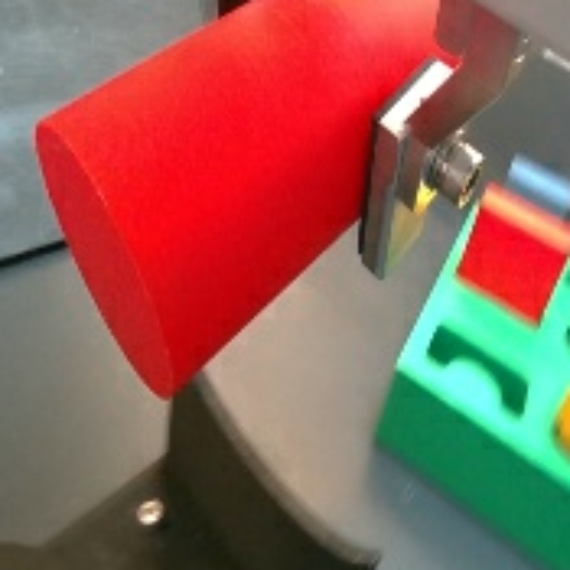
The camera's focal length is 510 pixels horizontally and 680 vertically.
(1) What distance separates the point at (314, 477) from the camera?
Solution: around 0.302 meters
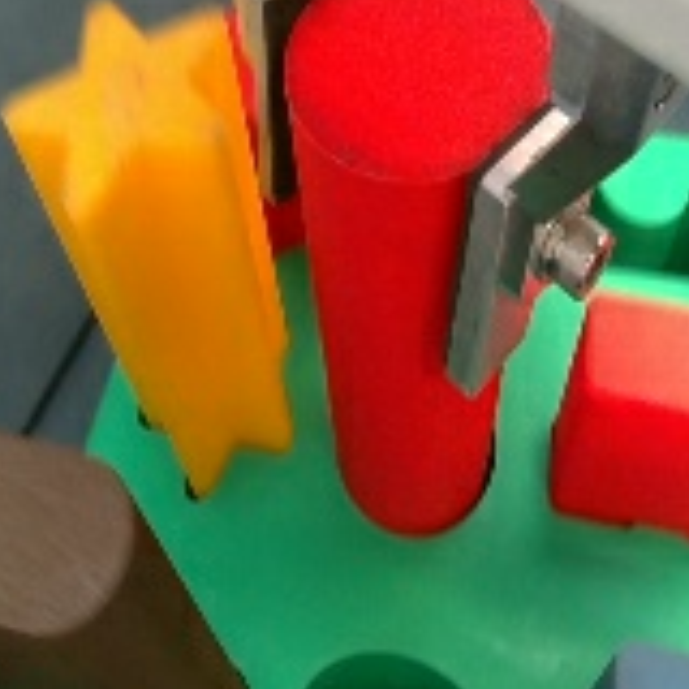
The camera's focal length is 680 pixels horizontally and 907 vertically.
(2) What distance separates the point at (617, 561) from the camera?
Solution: around 0.201 meters
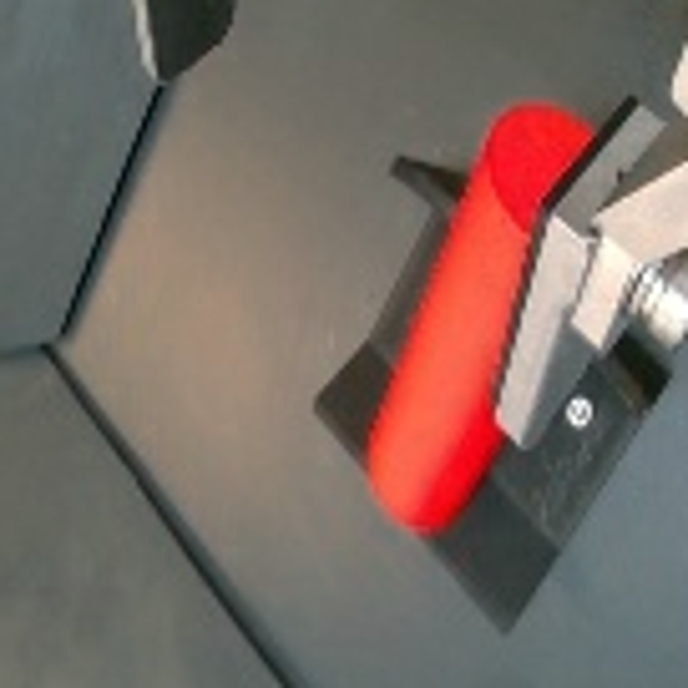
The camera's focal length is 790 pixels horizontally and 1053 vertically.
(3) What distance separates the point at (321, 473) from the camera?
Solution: around 0.426 meters
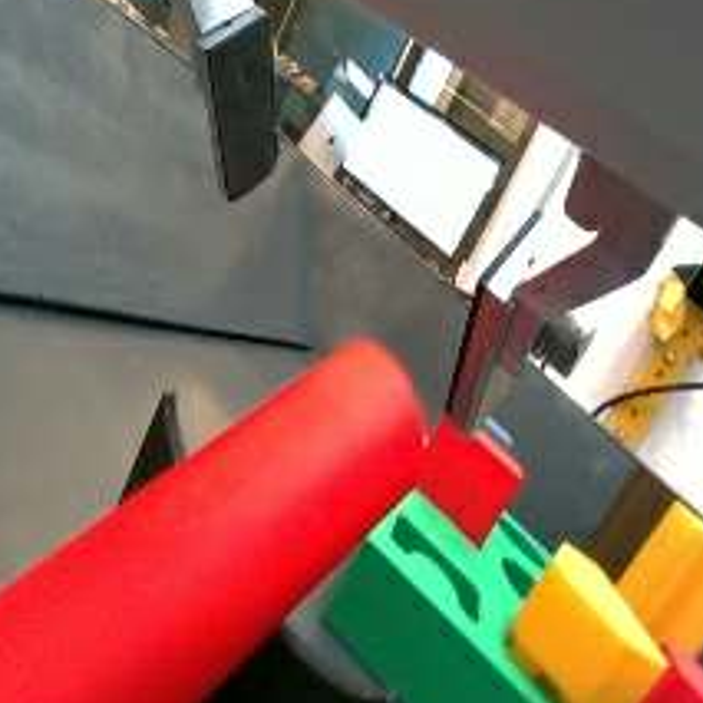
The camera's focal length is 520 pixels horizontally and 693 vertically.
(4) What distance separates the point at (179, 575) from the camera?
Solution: around 0.130 meters
